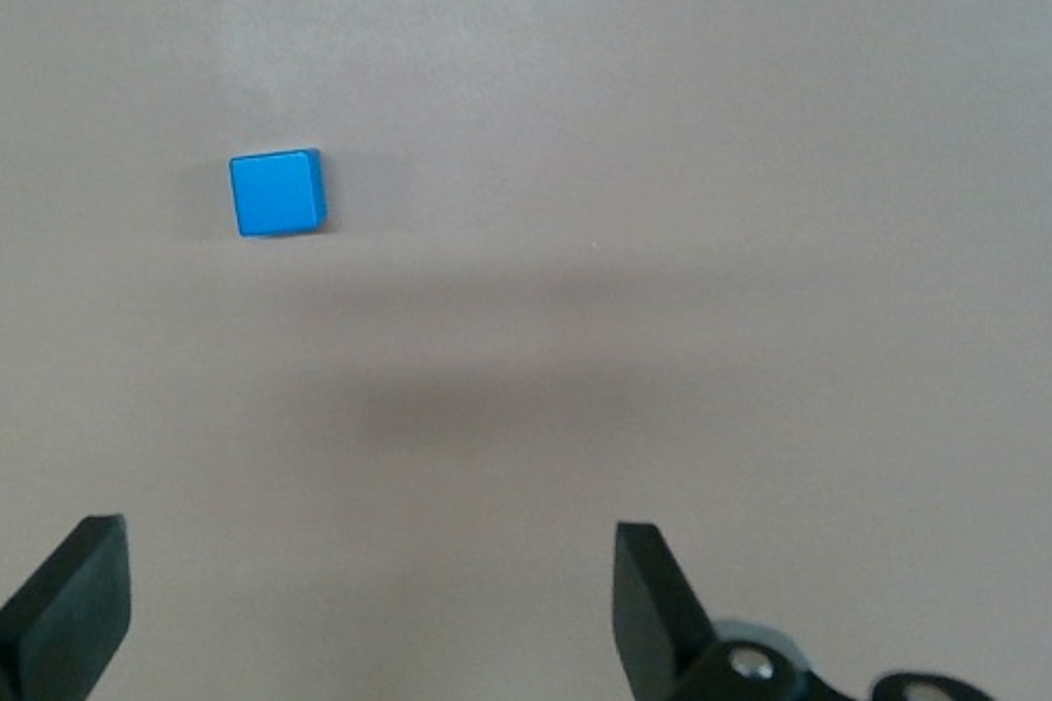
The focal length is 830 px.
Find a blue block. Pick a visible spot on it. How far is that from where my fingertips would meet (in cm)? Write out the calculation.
Where the fingertips would meet: at (378, 539), depth ≈ 16.4 cm
Blue block: at (279, 187), depth ≈ 51.5 cm
Forward = object depth - fingertip depth = 51.5 - 16.4 = 35.1 cm
Right of the fingertips ≈ -8.5 cm
Down from the fingertips ≈ -9.2 cm
Distance = √(forward² + right² + down²) = √(35.1² + (-8.5)² + (-9.2)²) = 37.3 cm
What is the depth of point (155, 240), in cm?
56.7
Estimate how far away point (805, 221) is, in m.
0.56
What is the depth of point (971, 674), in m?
0.60
